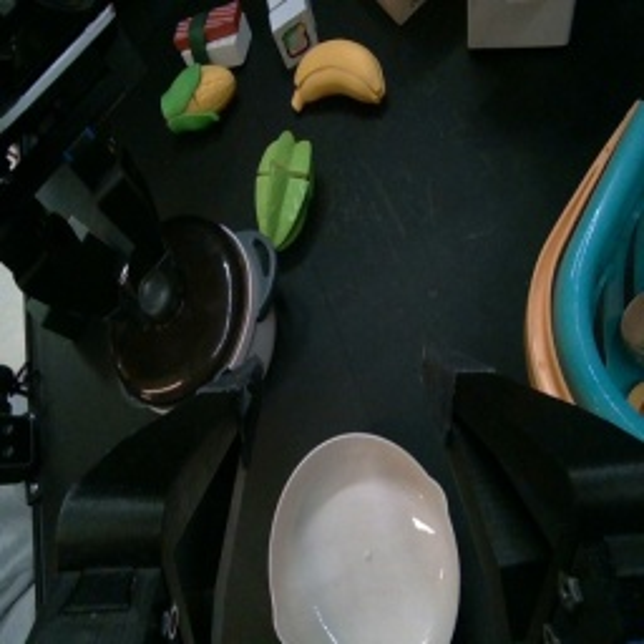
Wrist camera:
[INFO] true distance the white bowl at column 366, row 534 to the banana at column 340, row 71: 26.5 centimeters
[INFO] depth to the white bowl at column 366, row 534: 24.3 centimeters
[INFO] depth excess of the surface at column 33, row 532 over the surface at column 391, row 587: 13.8 centimeters
